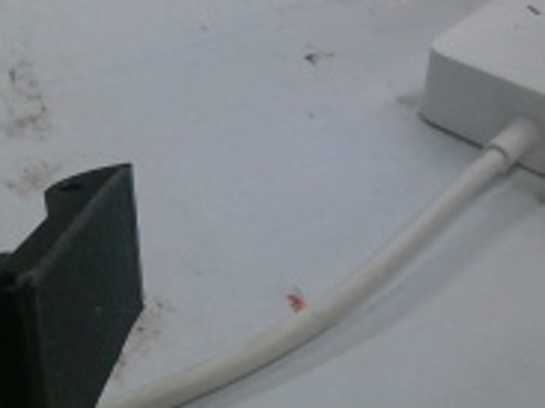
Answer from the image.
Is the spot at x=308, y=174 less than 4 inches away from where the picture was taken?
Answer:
No.
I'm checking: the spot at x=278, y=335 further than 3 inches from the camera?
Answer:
Yes.
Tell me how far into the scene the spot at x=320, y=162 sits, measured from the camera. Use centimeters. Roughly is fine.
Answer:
23 centimeters.
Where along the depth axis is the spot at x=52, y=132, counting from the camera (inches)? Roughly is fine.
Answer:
10 inches.
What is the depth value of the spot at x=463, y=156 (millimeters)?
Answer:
227 millimeters.
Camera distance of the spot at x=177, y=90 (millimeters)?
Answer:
264 millimeters.
